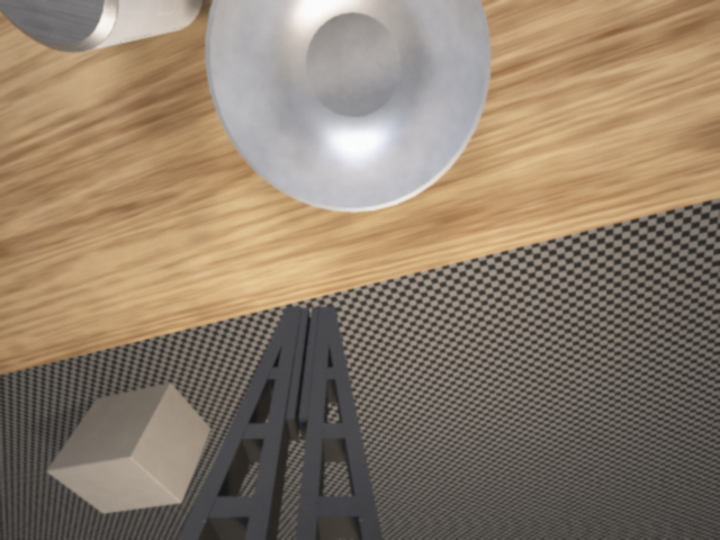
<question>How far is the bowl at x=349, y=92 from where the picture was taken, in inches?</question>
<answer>around 12.7 in</answer>
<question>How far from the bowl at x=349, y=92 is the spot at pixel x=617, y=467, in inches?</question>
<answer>around 81.8 in</answer>
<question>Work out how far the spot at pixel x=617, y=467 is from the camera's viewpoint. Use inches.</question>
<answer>around 70.0 in</answer>
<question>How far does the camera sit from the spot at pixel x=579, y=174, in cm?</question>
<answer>around 35.5 cm</answer>
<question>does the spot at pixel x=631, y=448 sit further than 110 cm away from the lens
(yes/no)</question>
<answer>yes</answer>
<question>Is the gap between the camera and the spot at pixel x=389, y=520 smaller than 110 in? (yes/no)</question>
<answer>yes</answer>
